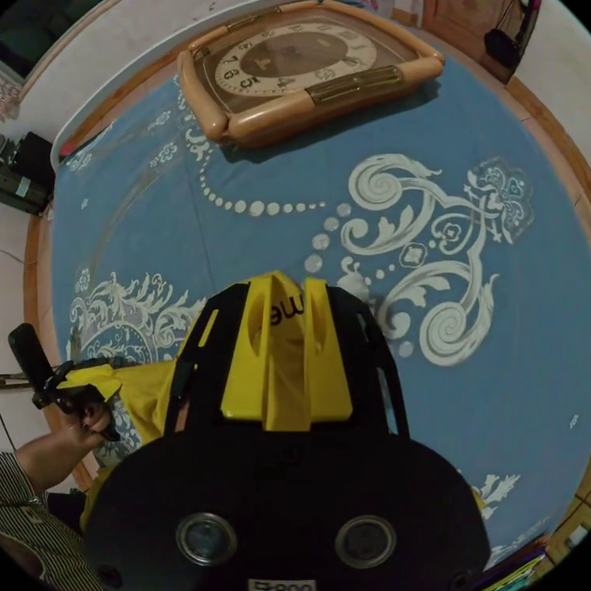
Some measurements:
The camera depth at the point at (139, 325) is 24.5 cm.
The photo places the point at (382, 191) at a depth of 20.8 cm.
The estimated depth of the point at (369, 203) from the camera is 21.0 cm.
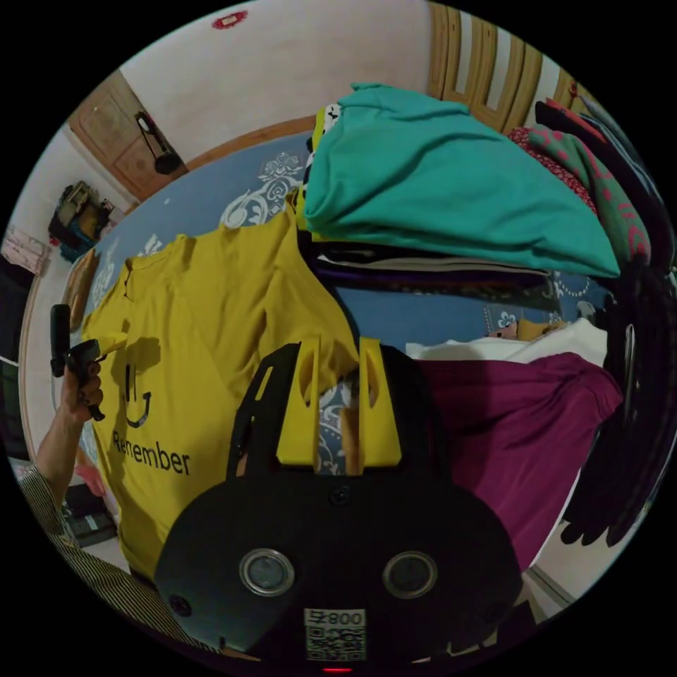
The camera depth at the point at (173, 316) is 33.8 cm.
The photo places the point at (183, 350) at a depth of 31.8 cm.
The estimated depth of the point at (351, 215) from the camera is 13.5 cm.
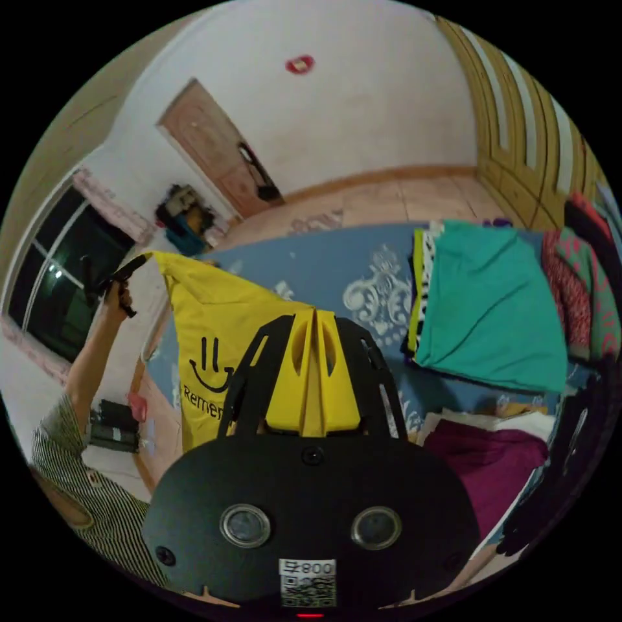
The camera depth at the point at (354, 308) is 57.7 cm.
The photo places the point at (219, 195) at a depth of 248.6 cm.
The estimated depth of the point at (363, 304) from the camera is 56.8 cm.
